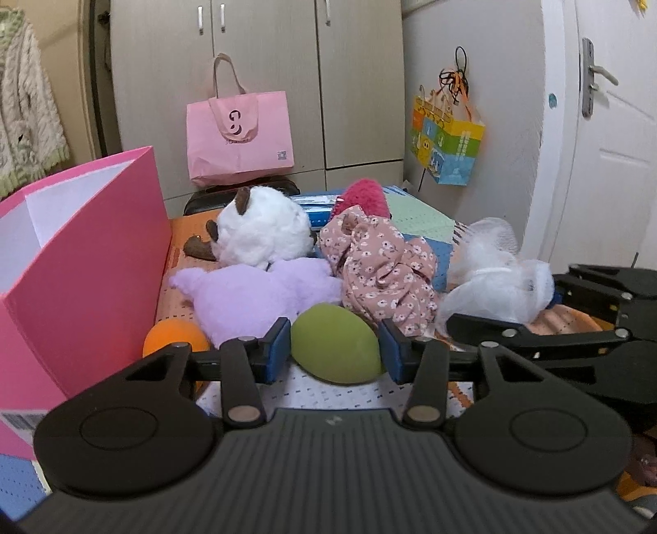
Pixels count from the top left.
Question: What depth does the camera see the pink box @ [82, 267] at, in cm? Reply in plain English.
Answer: I'd say 10.8 centimeters.

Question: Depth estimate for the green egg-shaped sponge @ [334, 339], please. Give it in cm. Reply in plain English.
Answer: 15.6 centimeters or so.

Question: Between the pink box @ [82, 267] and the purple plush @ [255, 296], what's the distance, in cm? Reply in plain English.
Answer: Somewhere around 10.1 centimeters.

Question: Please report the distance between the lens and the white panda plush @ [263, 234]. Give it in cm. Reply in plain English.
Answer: Somewhere near 21.8 centimeters.

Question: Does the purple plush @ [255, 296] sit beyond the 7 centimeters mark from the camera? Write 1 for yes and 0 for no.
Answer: 1

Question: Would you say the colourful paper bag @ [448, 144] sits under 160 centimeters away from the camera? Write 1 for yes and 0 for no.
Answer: 1

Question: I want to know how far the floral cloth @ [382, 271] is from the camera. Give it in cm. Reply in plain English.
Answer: Somewhere near 19.1 centimeters.

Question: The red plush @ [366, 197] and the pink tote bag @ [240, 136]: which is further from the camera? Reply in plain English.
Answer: The pink tote bag lies farther out.

